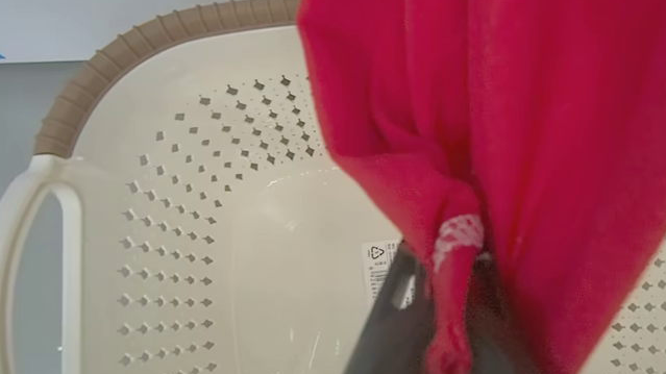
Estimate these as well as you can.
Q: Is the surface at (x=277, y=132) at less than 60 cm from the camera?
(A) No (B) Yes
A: (B)
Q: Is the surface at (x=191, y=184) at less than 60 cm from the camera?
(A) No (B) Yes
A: (B)
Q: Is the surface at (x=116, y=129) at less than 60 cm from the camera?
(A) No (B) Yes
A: (B)
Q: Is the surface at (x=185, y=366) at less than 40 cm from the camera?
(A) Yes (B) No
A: (A)
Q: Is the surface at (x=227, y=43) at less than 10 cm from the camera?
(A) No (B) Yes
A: (A)
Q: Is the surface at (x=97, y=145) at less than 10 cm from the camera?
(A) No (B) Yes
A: (A)
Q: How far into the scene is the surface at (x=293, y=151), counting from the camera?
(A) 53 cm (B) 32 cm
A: (B)
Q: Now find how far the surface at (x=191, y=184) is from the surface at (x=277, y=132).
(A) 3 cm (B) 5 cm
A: (B)
